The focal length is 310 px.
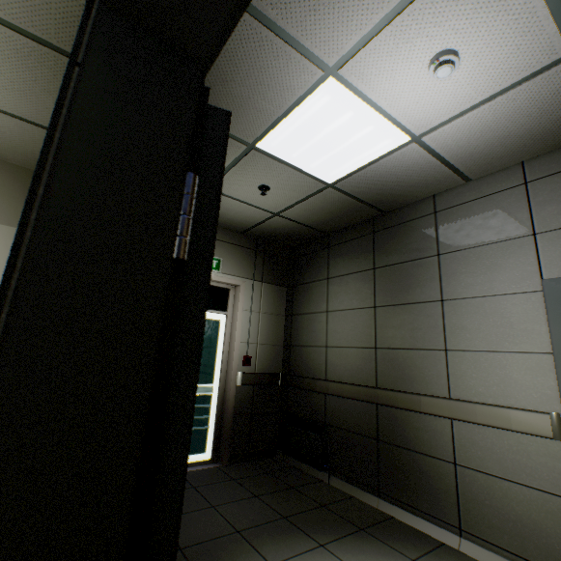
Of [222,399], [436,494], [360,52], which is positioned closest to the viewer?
[360,52]

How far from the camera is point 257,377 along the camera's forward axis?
15.4 ft

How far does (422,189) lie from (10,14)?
11.6 feet

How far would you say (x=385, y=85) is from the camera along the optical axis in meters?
2.07

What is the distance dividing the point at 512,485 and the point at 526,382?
794 mm

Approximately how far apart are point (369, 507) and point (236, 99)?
4.06 metres

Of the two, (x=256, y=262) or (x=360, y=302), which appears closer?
(x=360, y=302)

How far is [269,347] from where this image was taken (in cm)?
496

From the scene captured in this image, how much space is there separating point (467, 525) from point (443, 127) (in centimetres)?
328

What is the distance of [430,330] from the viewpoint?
320cm

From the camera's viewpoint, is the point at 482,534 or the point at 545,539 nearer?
the point at 545,539

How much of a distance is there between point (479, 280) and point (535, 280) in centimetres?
42

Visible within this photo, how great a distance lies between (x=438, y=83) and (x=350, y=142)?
778 millimetres

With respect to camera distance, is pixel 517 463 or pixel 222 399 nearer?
pixel 517 463

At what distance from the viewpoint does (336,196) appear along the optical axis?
11.7 ft

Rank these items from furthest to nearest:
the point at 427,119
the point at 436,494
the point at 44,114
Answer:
the point at 436,494 → the point at 44,114 → the point at 427,119

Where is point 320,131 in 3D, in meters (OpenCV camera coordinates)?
(0.33, -1.25, 2.54)

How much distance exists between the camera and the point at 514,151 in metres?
2.63

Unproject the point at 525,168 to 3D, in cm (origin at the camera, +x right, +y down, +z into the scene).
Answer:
(220, -101, 275)

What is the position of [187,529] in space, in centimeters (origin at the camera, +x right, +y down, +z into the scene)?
(-78, 210, 269)

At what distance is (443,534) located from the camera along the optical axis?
2787 mm

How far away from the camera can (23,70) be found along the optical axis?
2107mm

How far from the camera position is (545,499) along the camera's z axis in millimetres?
2317
